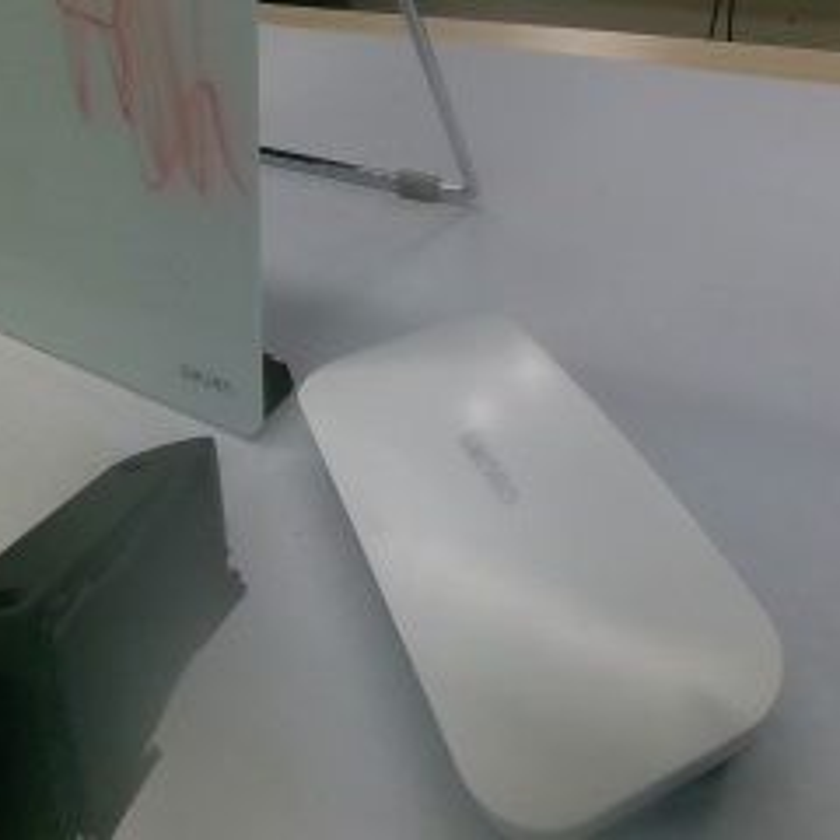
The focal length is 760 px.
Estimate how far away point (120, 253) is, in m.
0.218
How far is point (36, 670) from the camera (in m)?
0.060
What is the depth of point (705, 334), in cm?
23.3
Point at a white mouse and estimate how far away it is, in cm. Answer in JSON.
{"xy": [589, 638], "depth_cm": 14.2}
